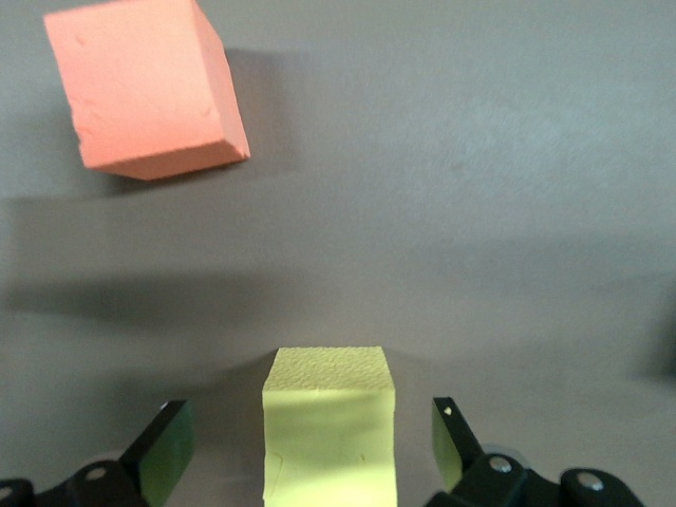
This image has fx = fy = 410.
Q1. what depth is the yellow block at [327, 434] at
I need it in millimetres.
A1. Approximately 177 mm.

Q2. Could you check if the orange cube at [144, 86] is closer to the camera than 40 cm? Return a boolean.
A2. True

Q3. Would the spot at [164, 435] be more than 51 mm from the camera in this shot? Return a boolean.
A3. True

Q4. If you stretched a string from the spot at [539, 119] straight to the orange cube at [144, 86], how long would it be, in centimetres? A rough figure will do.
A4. Just about 20 cm.

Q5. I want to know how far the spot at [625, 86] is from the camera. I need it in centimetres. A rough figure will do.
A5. It's about 22 cm away.

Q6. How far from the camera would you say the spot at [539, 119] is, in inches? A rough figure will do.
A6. I'd say 9 in.

